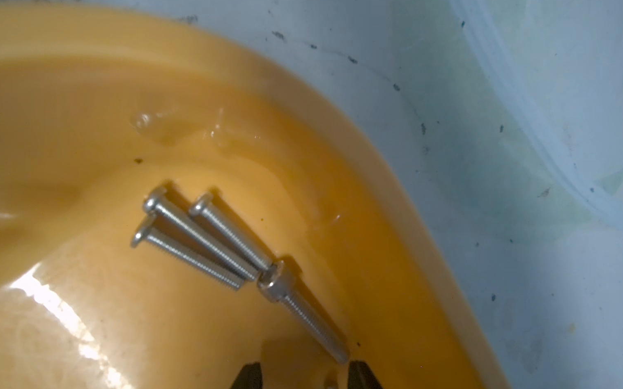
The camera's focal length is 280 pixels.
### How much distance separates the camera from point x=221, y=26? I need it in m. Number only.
0.10

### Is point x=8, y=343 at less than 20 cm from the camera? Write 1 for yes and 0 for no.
1

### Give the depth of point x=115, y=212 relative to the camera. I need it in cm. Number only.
8

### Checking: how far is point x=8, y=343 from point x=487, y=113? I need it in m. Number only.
0.20

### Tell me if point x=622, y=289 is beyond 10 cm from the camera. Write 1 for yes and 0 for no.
1

